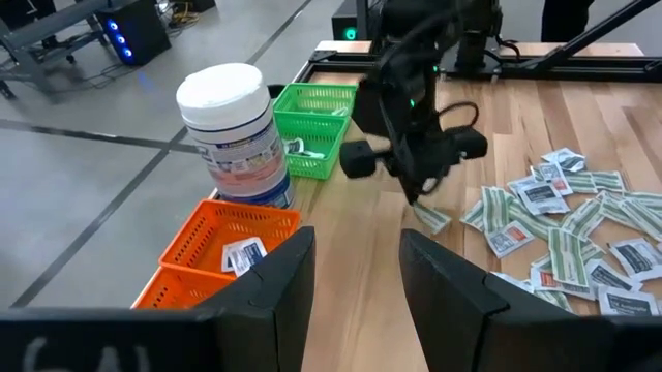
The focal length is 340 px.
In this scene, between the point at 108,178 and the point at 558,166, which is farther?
the point at 108,178

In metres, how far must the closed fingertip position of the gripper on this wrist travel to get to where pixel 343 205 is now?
0.424

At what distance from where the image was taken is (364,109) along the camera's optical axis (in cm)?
35.4

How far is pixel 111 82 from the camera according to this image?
323.6 cm

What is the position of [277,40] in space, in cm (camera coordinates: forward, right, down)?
(341.7, -56.8, -152.1)

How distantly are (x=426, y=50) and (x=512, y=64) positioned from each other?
1.707 ft

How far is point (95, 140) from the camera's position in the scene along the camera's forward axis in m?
2.526

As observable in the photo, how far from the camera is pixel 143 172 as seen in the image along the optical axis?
85.62 inches

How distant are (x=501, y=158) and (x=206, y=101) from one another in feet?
1.548

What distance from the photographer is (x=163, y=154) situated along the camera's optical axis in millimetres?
2295

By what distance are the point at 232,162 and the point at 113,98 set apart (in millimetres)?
3250

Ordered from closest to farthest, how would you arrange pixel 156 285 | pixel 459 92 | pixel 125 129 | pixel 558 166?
pixel 156 285 < pixel 558 166 < pixel 459 92 < pixel 125 129

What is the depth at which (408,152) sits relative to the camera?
390mm

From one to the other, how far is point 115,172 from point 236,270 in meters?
2.202

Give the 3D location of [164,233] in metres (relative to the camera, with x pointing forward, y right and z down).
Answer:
(1.772, -0.893, 0.231)

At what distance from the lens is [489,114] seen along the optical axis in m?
0.662

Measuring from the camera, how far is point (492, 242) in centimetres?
45.2

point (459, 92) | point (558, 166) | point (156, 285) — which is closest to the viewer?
point (156, 285)

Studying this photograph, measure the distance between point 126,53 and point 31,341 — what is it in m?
4.114

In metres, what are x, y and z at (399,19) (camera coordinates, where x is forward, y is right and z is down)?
(0.356, 0.071, -0.182)

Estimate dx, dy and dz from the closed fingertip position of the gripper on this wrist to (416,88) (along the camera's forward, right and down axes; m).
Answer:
(0.231, 0.074, -0.122)

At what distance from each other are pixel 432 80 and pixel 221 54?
343.4cm

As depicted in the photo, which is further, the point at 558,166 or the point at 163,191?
the point at 163,191

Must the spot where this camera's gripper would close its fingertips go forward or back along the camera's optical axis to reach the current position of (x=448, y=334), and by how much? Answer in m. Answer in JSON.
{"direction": "back", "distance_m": 0.036}

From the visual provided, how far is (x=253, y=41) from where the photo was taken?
3.475 meters

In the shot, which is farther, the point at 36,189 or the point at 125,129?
the point at 125,129

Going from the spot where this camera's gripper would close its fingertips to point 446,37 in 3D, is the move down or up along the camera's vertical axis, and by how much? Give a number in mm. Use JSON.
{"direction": "up", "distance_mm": 177}
